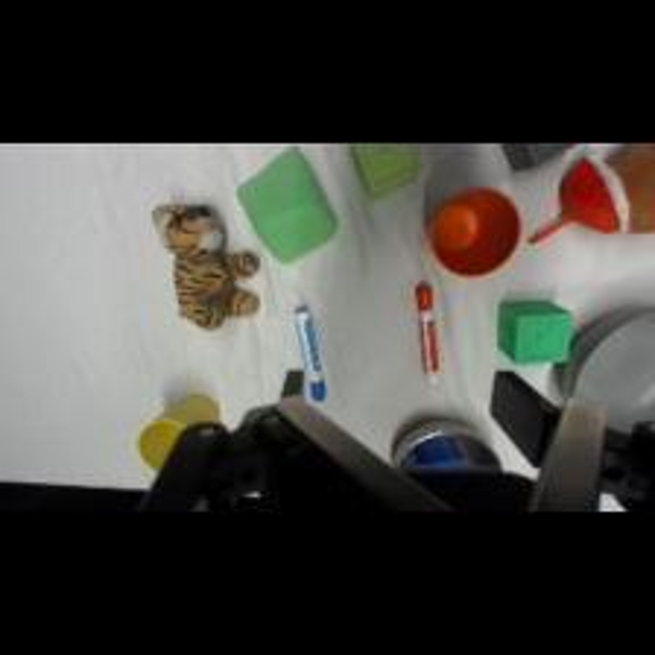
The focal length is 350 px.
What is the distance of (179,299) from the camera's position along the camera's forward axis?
0.388 metres

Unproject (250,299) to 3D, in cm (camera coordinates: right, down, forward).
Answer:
(-9.4, -3.8, 42.0)

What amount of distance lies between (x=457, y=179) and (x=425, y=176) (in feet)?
0.113

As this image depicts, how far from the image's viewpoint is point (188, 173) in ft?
1.296

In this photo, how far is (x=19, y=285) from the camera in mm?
449

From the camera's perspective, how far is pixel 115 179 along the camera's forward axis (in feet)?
1.319

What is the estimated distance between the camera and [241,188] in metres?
0.389

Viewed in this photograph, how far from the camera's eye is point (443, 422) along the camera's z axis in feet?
1.514

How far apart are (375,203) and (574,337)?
0.287 metres

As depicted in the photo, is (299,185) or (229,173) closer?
(299,185)

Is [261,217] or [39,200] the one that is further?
[39,200]

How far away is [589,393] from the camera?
0.441 meters

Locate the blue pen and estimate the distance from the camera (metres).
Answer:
[311,355], 0.438 metres

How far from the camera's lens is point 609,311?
413 millimetres

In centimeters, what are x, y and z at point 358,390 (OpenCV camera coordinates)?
(3.9, 7.7, 46.4)

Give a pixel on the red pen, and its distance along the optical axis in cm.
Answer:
(428, 328), 41.9 cm

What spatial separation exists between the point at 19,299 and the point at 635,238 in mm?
741

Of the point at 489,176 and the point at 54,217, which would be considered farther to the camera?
the point at 54,217

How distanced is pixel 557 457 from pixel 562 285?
1.305 ft
